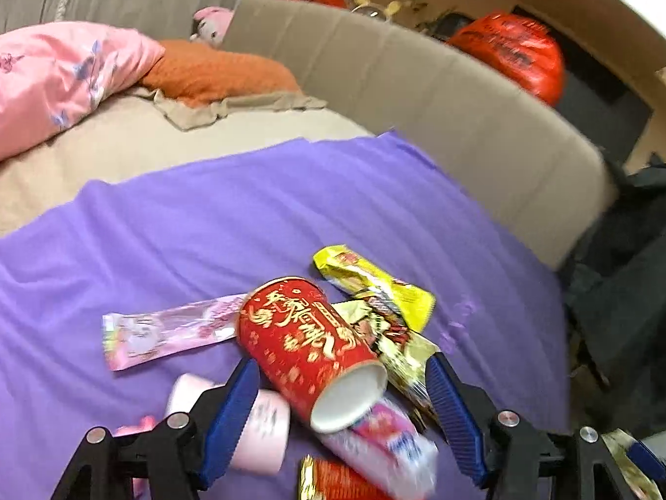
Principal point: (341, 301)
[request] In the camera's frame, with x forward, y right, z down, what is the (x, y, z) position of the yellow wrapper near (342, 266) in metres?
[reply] (0.279, 0.002, -0.018)
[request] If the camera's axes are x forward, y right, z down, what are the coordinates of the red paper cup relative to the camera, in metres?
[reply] (0.143, -0.008, 0.040)
